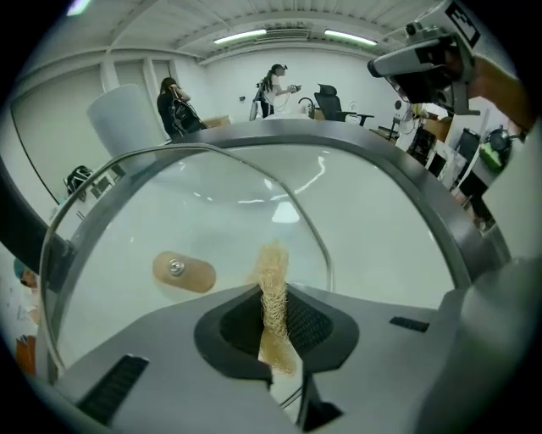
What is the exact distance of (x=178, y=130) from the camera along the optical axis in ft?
4.48

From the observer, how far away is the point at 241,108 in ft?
11.18

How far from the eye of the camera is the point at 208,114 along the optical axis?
3.18 metres

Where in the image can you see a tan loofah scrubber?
(273,297)

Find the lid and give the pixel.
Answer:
(195, 211)

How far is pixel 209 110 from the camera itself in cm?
315.6

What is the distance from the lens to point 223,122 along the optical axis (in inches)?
82.59

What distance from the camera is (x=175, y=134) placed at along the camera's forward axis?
4.624 feet
